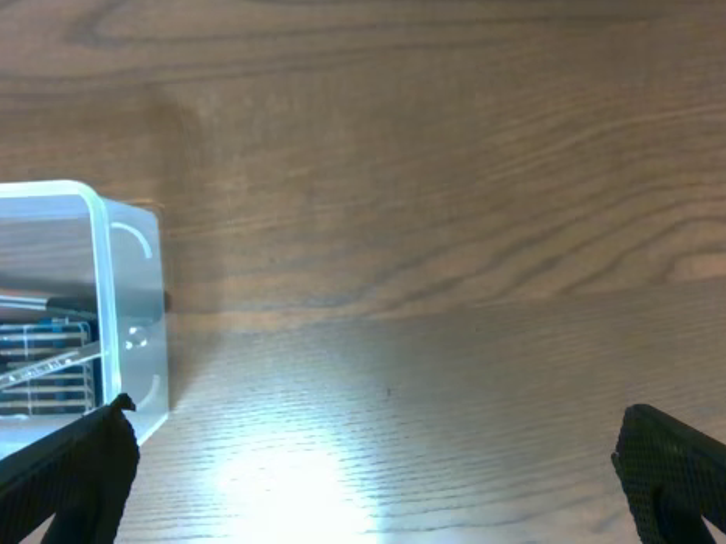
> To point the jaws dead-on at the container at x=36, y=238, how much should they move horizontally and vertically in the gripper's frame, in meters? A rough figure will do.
Aligning the claw with the container at x=36, y=238 in the gripper's frame takes 0.26 m left and 0.07 m down.
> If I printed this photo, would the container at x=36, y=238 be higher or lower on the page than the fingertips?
In the photo, the container at x=36, y=238 appears higher than the fingertips.
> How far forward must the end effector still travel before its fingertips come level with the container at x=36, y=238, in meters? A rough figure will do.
Along the tool axis, the container sits beyond the tool tip by 0.29 m.
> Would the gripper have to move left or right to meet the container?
To grasp the container, the jaws have to slide left.
